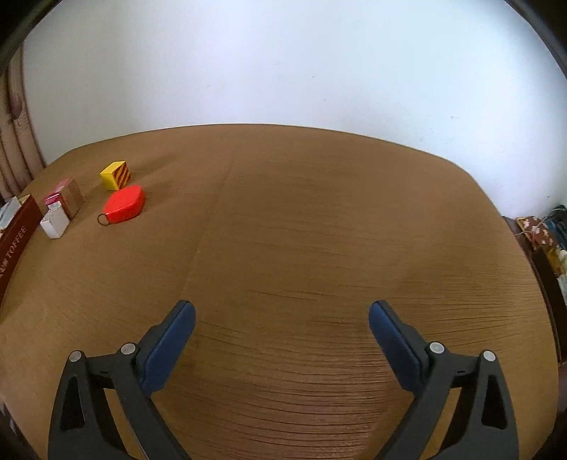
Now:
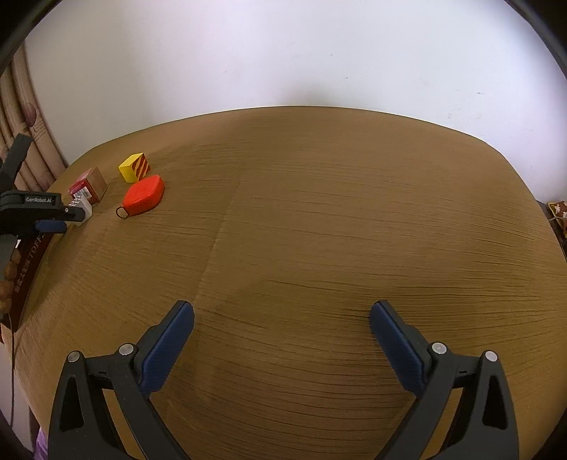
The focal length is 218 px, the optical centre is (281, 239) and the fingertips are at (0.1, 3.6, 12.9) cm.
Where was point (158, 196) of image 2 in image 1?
[139, 205]
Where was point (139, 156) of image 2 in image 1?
[121, 164]
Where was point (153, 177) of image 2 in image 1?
[134, 186]
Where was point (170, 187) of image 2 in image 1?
[151, 198]
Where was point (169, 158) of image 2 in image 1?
[149, 168]
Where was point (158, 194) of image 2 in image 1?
[140, 204]
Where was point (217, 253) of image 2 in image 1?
[198, 264]
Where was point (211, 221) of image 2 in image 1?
[191, 233]
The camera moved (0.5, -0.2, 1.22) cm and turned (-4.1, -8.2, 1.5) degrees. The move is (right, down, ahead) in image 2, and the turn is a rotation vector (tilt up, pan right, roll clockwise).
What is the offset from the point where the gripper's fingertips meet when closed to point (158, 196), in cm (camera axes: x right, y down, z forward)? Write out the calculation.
Same point in image 1: (139, 205)
Lens distortion: too large to triangulate
Depth by eye ≈ 20.2 cm
Right of the camera ≈ -13.1 cm
Down from the camera ≈ -4.5 cm
From the fingertips = (right, down, depth) - fingertips = (-13.1, -4.5, 20.2) - (0.1, 3.6, 12.9) = (-13.2, -8.1, 7.3) cm
Would closing now pinch that exact spot? no
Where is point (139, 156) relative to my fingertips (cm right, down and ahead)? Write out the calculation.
Same point in image 1: (121, 164)
Lens distortion: too large to triangulate
Depth by eye ≈ 22.9 cm
Right of the camera ≈ -18.9 cm
Down from the camera ≈ -11.0 cm
From the fingertips = (right, down, depth) - fingertips = (-18.9, -11.0, 22.9) - (0.1, 3.6, 12.9) = (-19.0, -14.6, 10.0) cm
Would closing now pinch that exact spot? no
